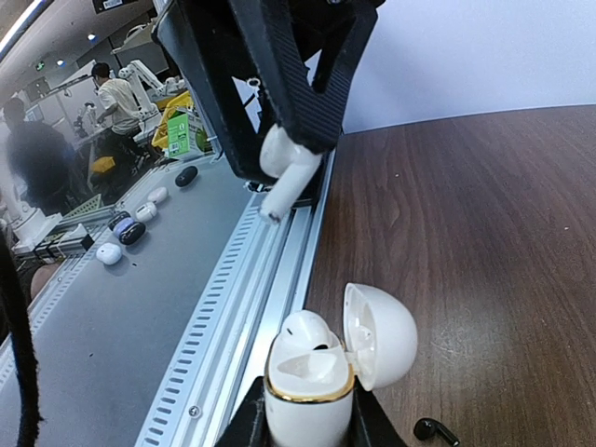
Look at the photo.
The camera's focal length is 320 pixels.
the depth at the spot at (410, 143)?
approximately 51.1 centimeters
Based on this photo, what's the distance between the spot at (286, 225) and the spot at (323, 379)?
approximately 34.7 centimeters
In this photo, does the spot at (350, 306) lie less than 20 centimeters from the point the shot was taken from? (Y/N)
Y
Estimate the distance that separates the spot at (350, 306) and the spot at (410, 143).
approximately 47.3 centimeters
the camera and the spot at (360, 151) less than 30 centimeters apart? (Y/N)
N
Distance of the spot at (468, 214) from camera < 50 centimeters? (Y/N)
Y
